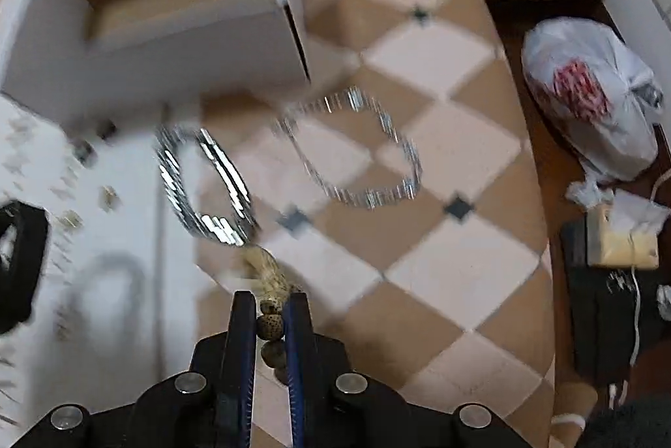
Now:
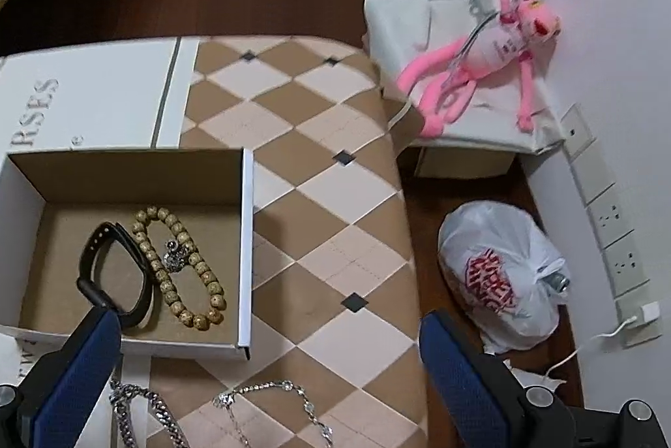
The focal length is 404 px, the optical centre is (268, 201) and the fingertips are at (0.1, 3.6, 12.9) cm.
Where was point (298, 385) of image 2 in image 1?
[369, 95]
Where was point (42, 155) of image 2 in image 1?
out of view
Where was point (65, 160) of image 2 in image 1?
out of view
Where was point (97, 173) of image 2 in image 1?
out of view
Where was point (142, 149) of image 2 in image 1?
out of view
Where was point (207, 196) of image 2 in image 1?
out of view
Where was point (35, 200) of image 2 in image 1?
[79, 2]
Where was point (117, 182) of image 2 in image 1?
out of view
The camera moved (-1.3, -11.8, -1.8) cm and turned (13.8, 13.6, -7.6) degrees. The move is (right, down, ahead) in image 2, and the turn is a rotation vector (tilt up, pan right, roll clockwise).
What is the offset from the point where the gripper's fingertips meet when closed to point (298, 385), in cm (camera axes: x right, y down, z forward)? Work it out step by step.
Same point in image 1: (369, 95)
Lens distortion: too large to triangulate
Depth by eye ≈ 24.2 cm
Right of the camera ≈ 1.9 cm
Down from the camera ≈ 11.9 cm
Offset = (right, down, depth) - fingertips = (1.9, 11.9, 24.2) - (0.1, 3.6, 12.9) = (1.8, 8.3, 11.3) cm
Would closing now pinch that exact spot? no
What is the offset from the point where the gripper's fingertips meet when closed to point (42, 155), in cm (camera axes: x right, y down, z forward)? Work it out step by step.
Same point in image 1: out of view, so can't triangulate
Depth by eye ≈ 24.5 cm
Right of the camera ≈ -15.6 cm
Down from the camera ≈ -3.1 cm
Offset = (right, down, depth) - fingertips = (-15.6, -3.1, 24.5) - (0.1, 3.6, 12.9) = (-15.7, -6.7, 11.6) cm
Would closing now pinch that exact spot? no
